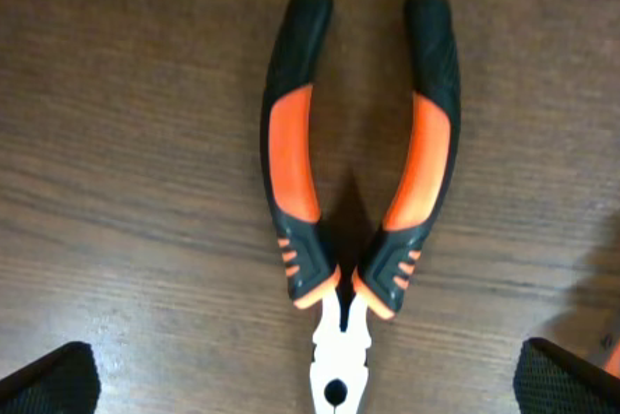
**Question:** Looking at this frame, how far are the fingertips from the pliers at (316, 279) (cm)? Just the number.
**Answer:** 4

